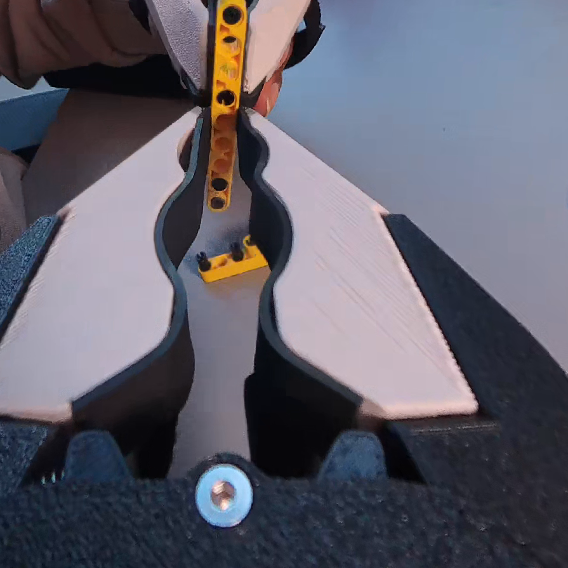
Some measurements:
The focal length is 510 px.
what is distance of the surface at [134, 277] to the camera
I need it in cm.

8.2

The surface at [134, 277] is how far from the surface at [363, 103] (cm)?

25.3

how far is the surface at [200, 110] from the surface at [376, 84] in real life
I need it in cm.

21.6

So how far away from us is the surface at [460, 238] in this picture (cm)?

23.7

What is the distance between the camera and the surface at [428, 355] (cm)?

7.7

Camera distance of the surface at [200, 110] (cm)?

12.3

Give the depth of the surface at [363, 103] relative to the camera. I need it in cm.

29.9

